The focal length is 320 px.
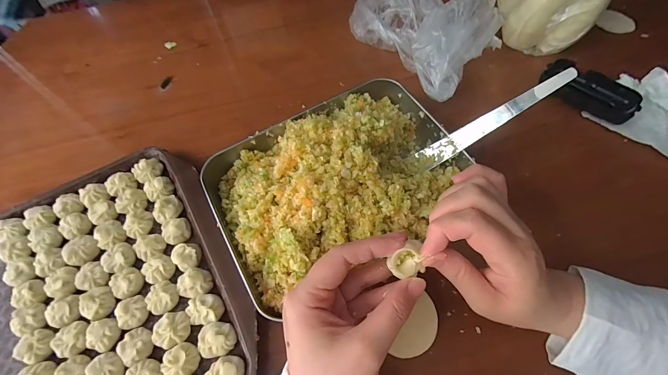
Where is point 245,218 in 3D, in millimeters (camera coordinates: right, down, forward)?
(-85, 30, 305)

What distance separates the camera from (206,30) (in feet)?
1.745

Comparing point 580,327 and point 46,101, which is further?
point 46,101

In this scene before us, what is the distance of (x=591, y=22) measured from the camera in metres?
0.404

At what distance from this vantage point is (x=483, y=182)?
225mm

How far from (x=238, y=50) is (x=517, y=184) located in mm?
442

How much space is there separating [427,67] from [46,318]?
48.1 centimetres

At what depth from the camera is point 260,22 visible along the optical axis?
0.527 m

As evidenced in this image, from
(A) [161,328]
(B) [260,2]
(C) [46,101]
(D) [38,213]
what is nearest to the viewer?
(A) [161,328]

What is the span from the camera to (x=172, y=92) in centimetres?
47.0

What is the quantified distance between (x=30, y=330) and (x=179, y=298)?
0.436 feet

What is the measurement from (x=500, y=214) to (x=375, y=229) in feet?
0.366

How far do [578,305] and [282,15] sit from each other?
550 millimetres

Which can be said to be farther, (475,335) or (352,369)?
(475,335)

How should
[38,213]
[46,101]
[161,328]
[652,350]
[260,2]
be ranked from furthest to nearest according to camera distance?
[260,2] > [46,101] > [38,213] > [161,328] > [652,350]

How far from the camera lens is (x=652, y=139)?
36.4cm

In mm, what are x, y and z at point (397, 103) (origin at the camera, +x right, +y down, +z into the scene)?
(80, -106, 397)

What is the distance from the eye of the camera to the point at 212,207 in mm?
318

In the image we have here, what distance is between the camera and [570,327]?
0.241 m

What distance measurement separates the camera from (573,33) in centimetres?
41.9

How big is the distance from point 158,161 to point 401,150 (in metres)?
0.296

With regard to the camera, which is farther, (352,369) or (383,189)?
(383,189)

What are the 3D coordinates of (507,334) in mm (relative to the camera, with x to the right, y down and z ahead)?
(158, 134, 286)
